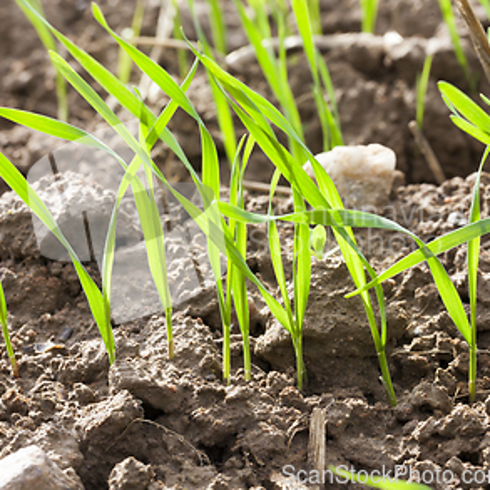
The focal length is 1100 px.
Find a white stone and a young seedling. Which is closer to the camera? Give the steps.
White stone: pixel (360, 174), depth ~ 39.3 cm
Young seedling: pixel (233, 270), depth ~ 32.4 cm
Compare the depths: 32.4 < 39.3
Answer: young seedling
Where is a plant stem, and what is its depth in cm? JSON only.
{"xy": [385, 375], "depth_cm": 32.4}
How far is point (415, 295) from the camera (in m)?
0.35
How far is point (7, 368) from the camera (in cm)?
34.0
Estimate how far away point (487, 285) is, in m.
0.35
